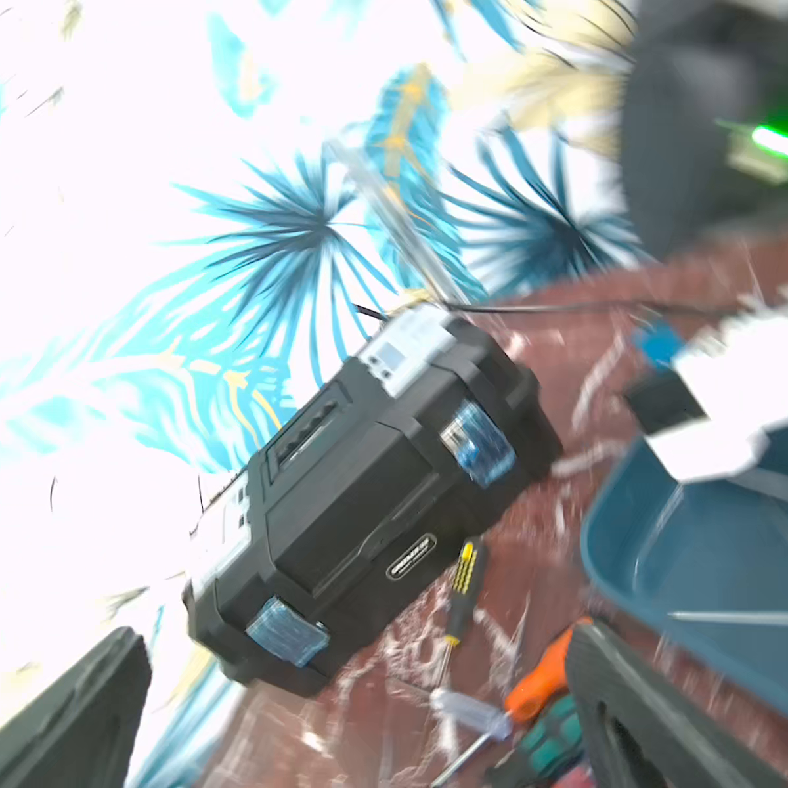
1. Does the end effector have to travel left to line up with the orange-handled screwdriver at (544, 682)?
A) Yes
B) No
B) No
2. In the gripper's frame, where vertically is the orange-handled screwdriver at (544, 682) compared with the gripper's line of pointing?
A) 247 millimetres up
B) 247 millimetres down
B) 247 millimetres down
3. what depth is the orange-handled screwdriver at (544, 682) at
A) 334 millimetres
B) 187 millimetres
C) 1062 millimetres
D) 595 millimetres
A) 334 millimetres
